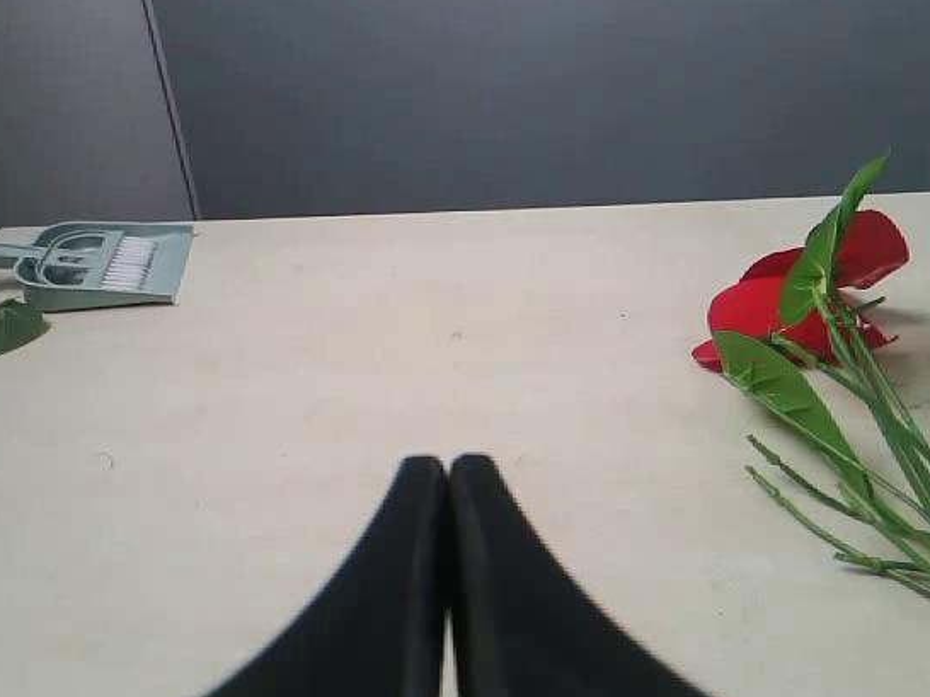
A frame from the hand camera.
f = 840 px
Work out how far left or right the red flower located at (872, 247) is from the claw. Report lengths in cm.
24.1 centimeters to the right.

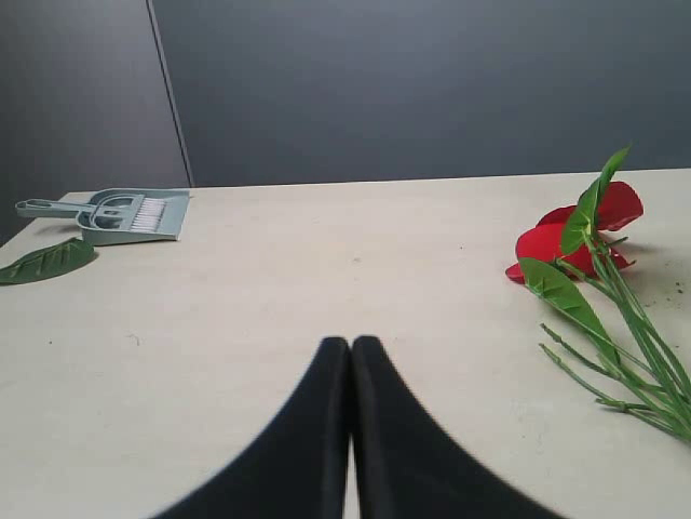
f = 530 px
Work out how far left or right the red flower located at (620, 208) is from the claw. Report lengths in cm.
24.3 centimeters to the right.

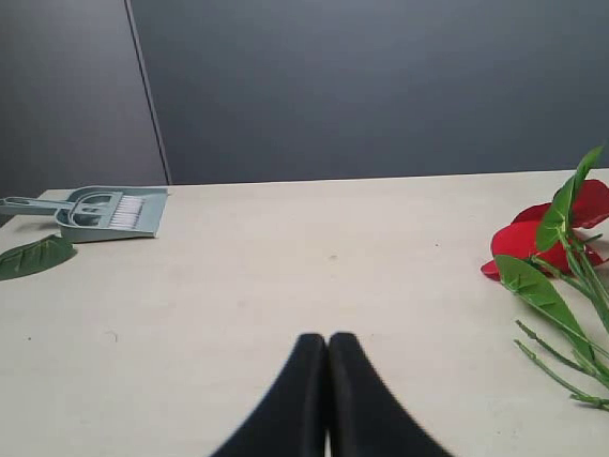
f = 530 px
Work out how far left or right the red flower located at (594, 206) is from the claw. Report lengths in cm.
24.1 centimeters to the right.

